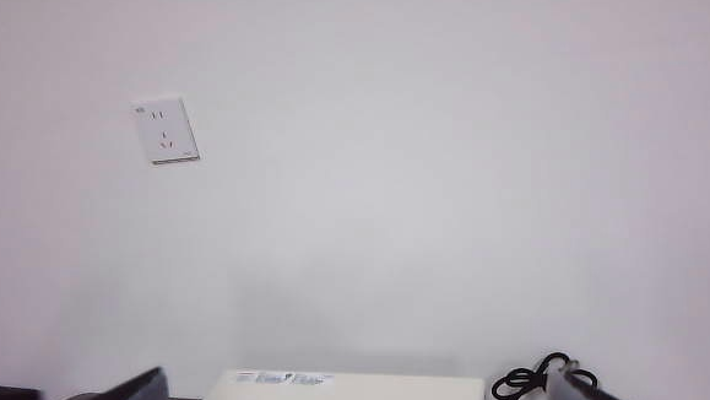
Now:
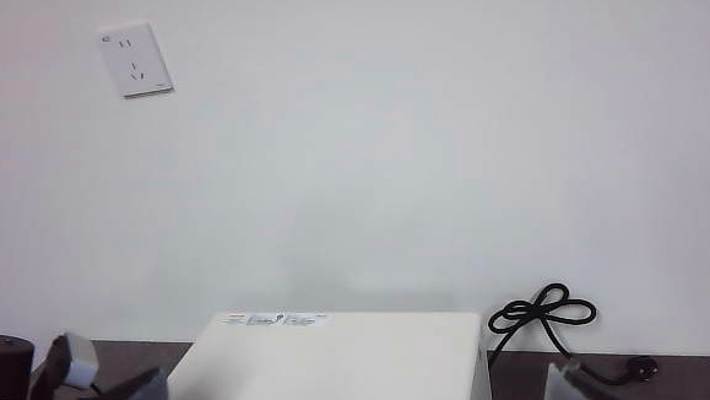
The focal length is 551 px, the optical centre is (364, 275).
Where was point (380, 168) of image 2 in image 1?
[389, 236]
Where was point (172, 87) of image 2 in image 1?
[198, 156]
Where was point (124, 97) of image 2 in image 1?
[152, 163]
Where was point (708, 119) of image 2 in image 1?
[699, 201]
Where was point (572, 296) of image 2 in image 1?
[573, 366]
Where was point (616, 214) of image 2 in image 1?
[614, 287]
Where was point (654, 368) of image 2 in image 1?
out of view
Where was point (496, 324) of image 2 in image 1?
[499, 391]
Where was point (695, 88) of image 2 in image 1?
[687, 173]
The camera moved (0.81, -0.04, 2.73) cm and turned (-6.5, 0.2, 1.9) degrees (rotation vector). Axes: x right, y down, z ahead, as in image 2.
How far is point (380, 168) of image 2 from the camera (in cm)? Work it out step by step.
Match in image 1: (389, 236)
Lens distortion: small
Without the rotation = (389, 236) rotated by (6.5, -0.2, -1.9) degrees = (385, 172)
Shift in x = 385 - 380 = 5 px, too small to triangulate
Estimated depth: about 74.5 cm
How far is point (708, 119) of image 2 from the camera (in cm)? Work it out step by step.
Match in image 1: (699, 201)
Lens distortion: small
Without the rotation = (699, 201) rotated by (6.5, -0.2, -1.9) degrees = (700, 125)
Shift in x = 700 - 708 = -8 px, too small to triangulate
Estimated depth: about 62.3 cm
